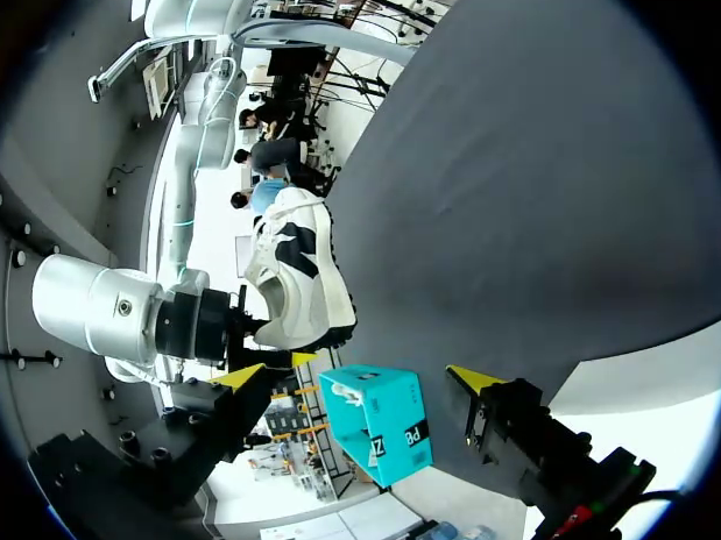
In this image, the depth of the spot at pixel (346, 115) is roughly 239 centimeters.
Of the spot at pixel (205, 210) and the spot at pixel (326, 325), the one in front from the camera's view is the spot at pixel (326, 325).
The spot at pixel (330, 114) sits 279 centimeters from the camera.
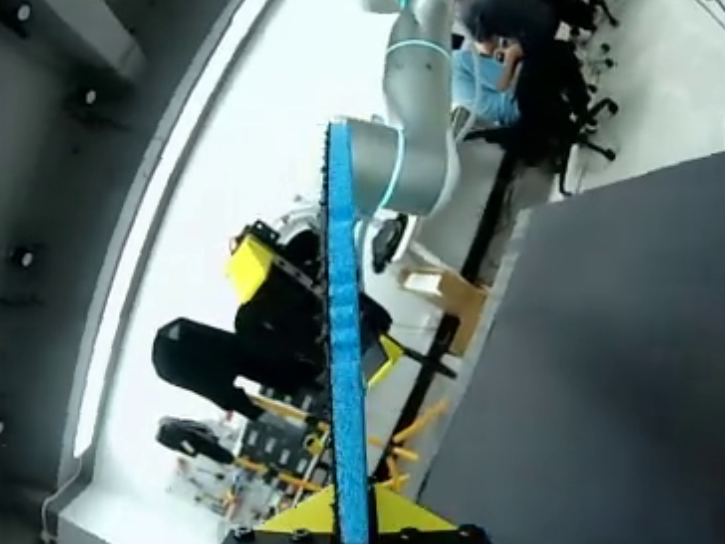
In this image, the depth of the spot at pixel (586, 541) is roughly 35 centimeters.
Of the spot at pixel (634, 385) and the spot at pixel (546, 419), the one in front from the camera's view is the spot at pixel (634, 385).
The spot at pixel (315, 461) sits 263 centimeters from the camera.
